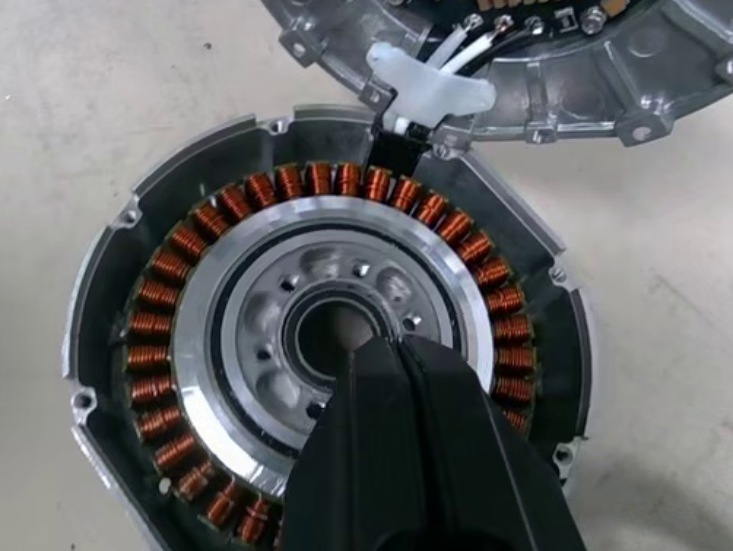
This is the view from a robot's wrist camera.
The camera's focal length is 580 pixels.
Can you see the motor housing?

Yes.

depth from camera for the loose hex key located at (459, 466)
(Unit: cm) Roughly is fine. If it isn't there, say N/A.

N/A

which of the surface at (89, 63) and the surface at (424, 9) does the camera see from farther away

The surface at (89, 63).

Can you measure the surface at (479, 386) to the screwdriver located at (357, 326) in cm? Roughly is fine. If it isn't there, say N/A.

N/A

How far into the scene is the surface at (108, 29), counting from the camera in cm? Roughly is fine.

Around 15 centimeters.

